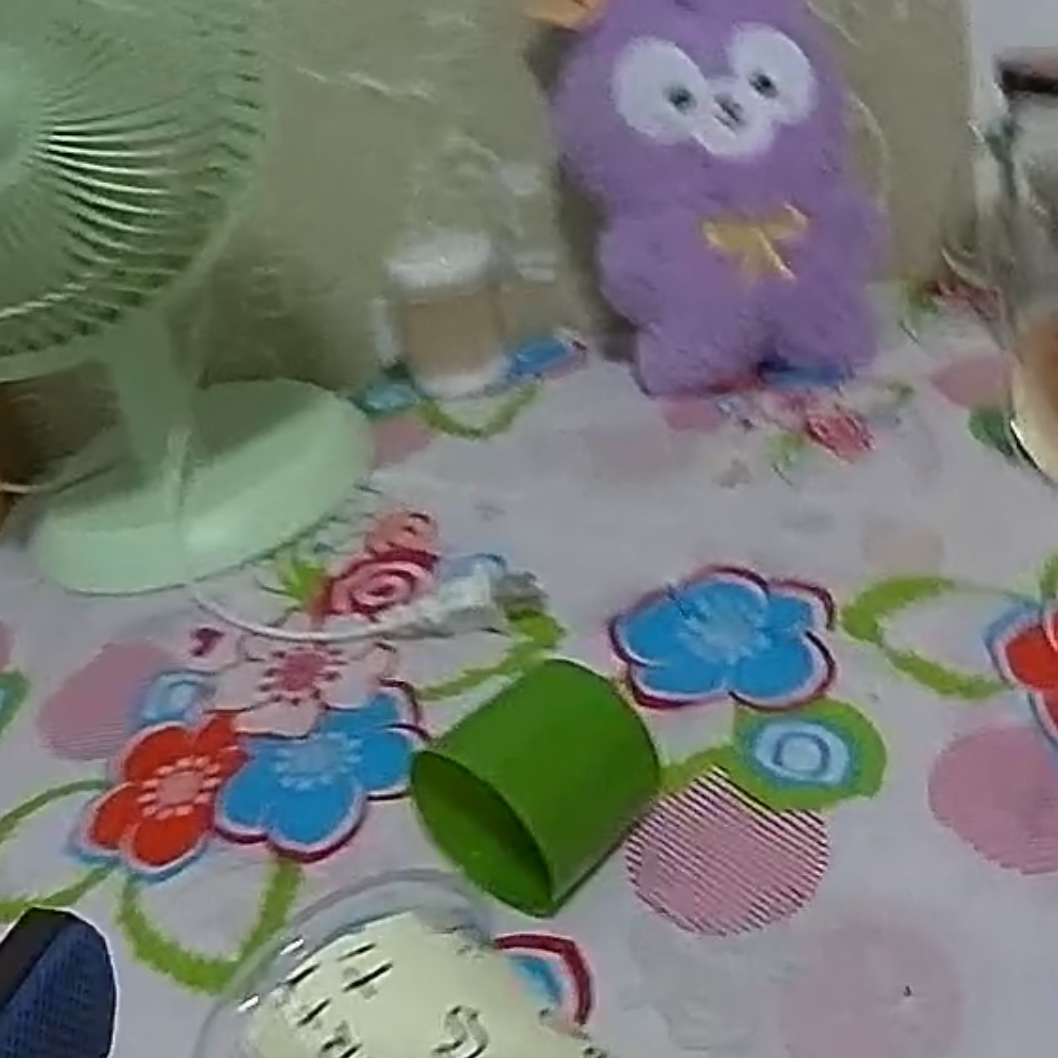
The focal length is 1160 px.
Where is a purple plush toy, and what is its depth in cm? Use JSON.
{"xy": [727, 162], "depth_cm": 48.7}
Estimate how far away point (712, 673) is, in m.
0.366
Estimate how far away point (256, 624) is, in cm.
43.2
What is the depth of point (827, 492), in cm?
44.7
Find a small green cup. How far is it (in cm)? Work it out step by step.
Location: (539, 784)
Endpoints: (477, 708), (605, 859)
Size in the image = sqrt((605 - 477)^2 + (859 - 708)^2) = 198 px
Physical size ≈ 5.0 cm
Distance from the camera = focal length * physical size / size in the image = 1160 * 5.0 / 198 = 29.3 cm
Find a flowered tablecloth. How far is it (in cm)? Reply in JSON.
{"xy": [765, 972], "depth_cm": 26.8}
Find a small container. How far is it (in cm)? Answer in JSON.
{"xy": [445, 313], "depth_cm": 55.4}
